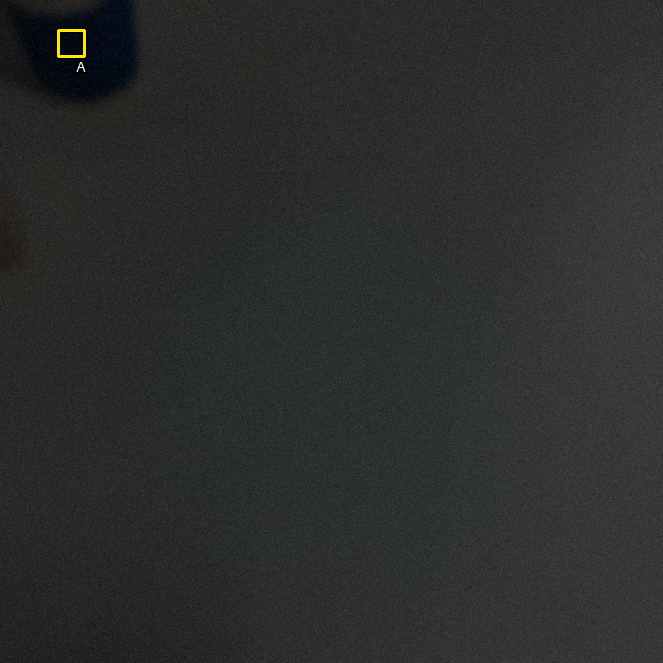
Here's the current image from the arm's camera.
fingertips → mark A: 407 millimeters
